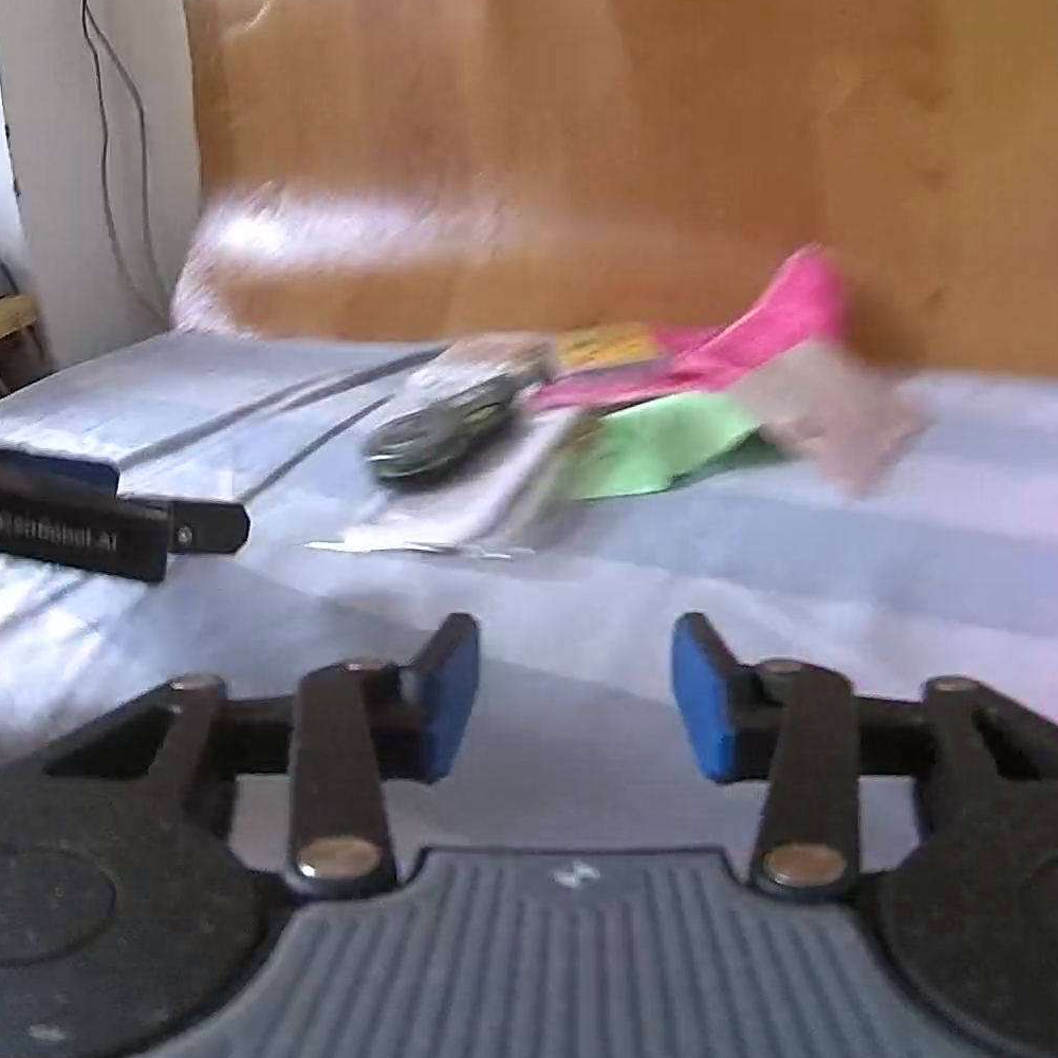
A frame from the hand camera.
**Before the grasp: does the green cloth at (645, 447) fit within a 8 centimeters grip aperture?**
yes

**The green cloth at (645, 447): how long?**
That's around 7.8 centimeters.

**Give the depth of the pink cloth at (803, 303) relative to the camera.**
About 44.1 centimeters from the camera.

